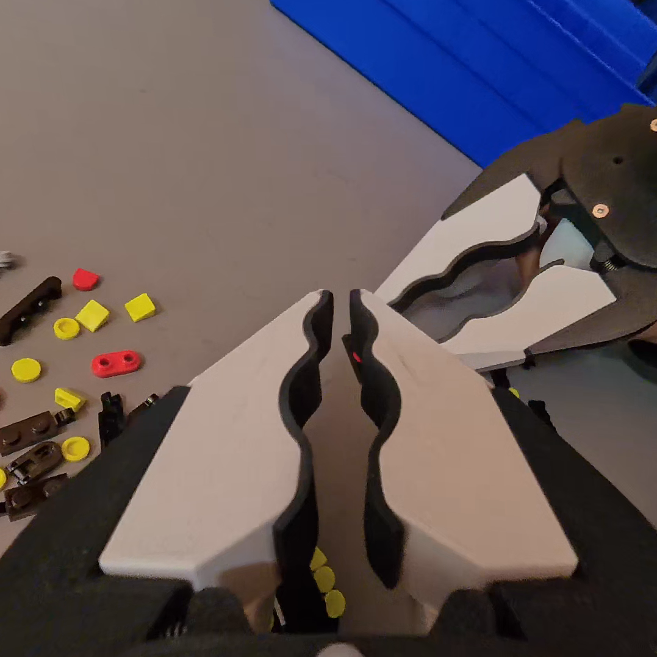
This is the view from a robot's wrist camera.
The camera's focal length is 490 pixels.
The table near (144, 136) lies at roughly 24.5 cm from the camera.
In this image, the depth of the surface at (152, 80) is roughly 26.9 cm.
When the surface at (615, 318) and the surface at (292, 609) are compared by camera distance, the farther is the surface at (615, 318).
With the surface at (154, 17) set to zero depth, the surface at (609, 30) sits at 14.1 cm.
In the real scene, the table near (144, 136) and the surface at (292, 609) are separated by 21.7 cm, point to point.
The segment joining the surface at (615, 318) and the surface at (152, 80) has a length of 25.4 cm.
